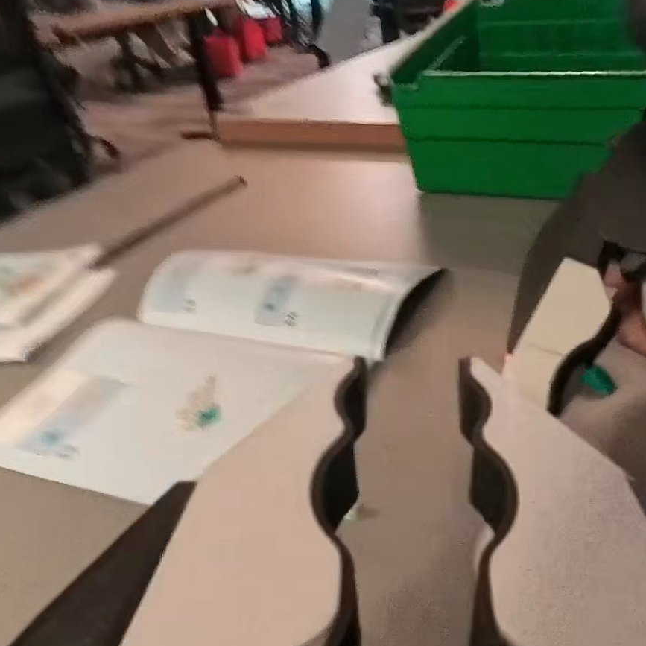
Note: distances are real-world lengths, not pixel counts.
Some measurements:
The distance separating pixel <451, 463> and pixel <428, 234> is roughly 26 centimeters.
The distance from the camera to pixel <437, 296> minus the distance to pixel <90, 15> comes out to -256 centimeters.
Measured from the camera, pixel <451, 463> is 25 centimeters away.
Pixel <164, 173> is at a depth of 73 centimeters.
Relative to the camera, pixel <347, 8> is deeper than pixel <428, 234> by 386 centimeters.
